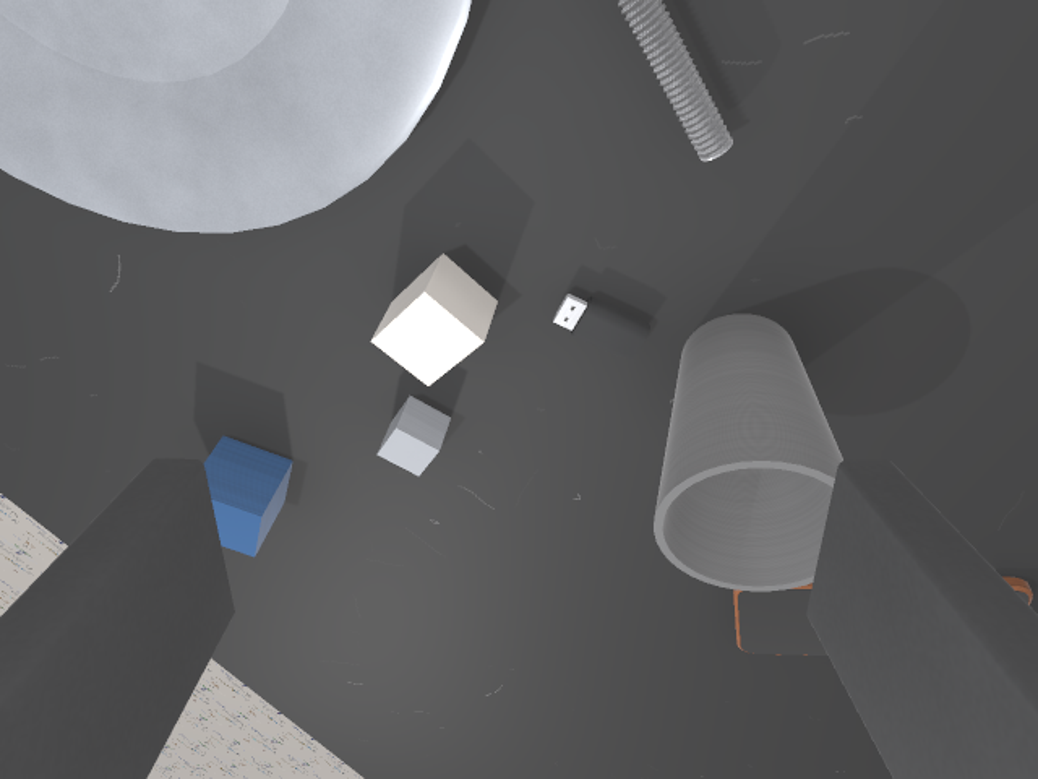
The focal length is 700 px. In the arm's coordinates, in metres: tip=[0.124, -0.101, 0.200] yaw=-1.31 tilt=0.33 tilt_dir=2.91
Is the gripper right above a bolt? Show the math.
Bolt: pixel (678, 77)
Spot straight below the gripper: (614, 69)
Gap right in the image ≈ 0.020 m
Gap up in the image ≈ 0.003 m
Image right, in the arm's axes = (cos(yaw), sin(yaw)) = (cos(-1.31), sin(-1.31)) = (0.258, -0.966)
Image up, in the arm's axes = (-sin(yaw), cos(yaw)) = (0.966, 0.258)
Move = gap right × image right + gap up × image up = 0.020 × (0.258, -0.966) + 0.003 × (0.966, 0.258) = (0.008, -0.019) m
Target = tip + move = (0.124, -0.101) + (0.008, -0.019) = (0.132, -0.120) m
Distance to move = √(0.008² + (-0.019)²) = 0.021 m
Lined up (within 0.02 m)? 0.021 ≥ 0.02, so no
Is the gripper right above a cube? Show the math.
Cube: pixel (245, 492)
Spot straight below the gripper: (614, 69)
Gap right in the image ≈ -0.172 m
Gap up in the image ≈ -0.210 m
Image right, in the arm's axes = (cos(yaw), sin(yaw)) = (cos(-1.31), sin(-1.31)) = (0.258, -0.966)
Image up, in the arm's axes = (-sin(yaw), cos(yaw)) = (0.966, 0.258)
Move = gap right × image right + gap up × image up = -0.172 × (0.258, -0.966) + (-0.210) × (0.966, 0.258) = (-0.247, 0.112) m
Target = tip + move = (0.124, -0.101) + (-0.247, 0.112) = (-0.123, 0.011) m
Distance to move = √((-0.247)² + 0.112²) = 0.271 m
Lined up (within 0.02 m)? 0.271 ≥ 0.02, so no
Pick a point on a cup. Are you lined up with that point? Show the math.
Cup: pixel (745, 426)
Spot straight below the gripper: (614, 69)
Gap right in the image ≈ 0.053 m
Gap up in the image ≈ -0.084 m
Image right, in the arm's axes = (cos(yaw), sin(yaw)) = (cos(-1.31), sin(-1.31)) = (0.258, -0.966)
Image up, in the arm's axes = (-sin(yaw), cos(yaw)) = (0.966, 0.258)
Move = gap right × image right + gap up × image up = 0.053 × (0.258, -0.966) + (-0.084) × (0.966, 0.258) = (-0.067, -0.073) m
Target = tip + move = (0.124, -0.101) + (-0.067, -0.073) = (0.057, -0.174) m
Distance to move = √((-0.067)² + (-0.073)²) = 0.099 m
Lined up (within 0.02 m)? 0.099 ≥ 0.02, so no
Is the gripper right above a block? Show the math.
Block: pixel (435, 322)
Spot straight below the gripper: (614, 69)
Gap right in the image ≈ -0.060 m
Gap up in the image ≈ -0.089 m
Image right, in the arm's axes = (cos(yaw), sin(yaw)) = (cos(-1.31), sin(-1.31)) = (0.258, -0.966)
Image up, in the arm's axes = (-sin(yaw), cos(yaw)) = (0.966, 0.258)
Move = gap right × image right + gap up × image up = -0.060 × (0.258, -0.966) + (-0.089) × (0.966, 0.258) = (-0.101, 0.035) m
Target = tip + move = (0.124, -0.101) + (-0.101, 0.035) = (0.023, -0.066) m
Distance to move = √((-0.101)² + 0.035²) = 0.107 m
Lined up (within 0.02 m)? 0.107 ≥ 0.02, so no
